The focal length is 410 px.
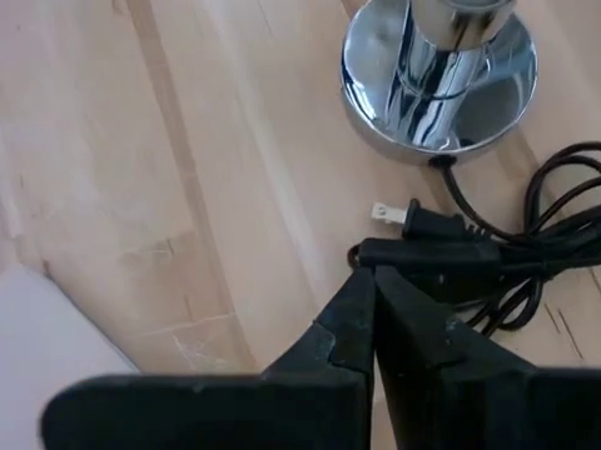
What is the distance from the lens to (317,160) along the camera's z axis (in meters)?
0.21

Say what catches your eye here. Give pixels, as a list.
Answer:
- black cord [562,239]

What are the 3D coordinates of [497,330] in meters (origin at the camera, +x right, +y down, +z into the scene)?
(0.091, 0.049, 0.181)

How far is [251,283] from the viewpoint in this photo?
201 mm

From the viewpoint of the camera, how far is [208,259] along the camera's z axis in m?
0.21

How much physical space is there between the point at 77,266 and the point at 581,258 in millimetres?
235

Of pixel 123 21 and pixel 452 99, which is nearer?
pixel 452 99

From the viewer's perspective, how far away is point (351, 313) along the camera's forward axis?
0.08 meters

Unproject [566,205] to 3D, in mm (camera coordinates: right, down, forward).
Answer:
(130, -9, 189)

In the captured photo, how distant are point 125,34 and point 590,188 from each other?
0.25 metres

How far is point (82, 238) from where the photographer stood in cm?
21.6

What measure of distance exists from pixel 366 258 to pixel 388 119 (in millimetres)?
69

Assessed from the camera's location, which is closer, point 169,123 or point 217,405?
point 217,405

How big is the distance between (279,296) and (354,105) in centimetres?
9.9

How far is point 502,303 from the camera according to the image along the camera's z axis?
0.17 m

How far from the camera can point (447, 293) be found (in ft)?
0.55

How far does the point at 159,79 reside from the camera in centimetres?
22.9

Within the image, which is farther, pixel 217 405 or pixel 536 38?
pixel 536 38
